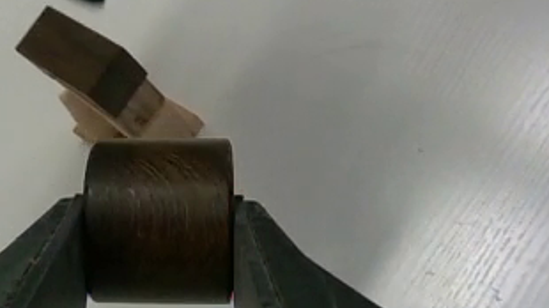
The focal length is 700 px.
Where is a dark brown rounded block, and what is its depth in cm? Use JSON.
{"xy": [158, 195], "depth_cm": 14.2}
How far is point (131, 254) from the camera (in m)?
0.141
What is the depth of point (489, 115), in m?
0.359
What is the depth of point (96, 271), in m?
0.142
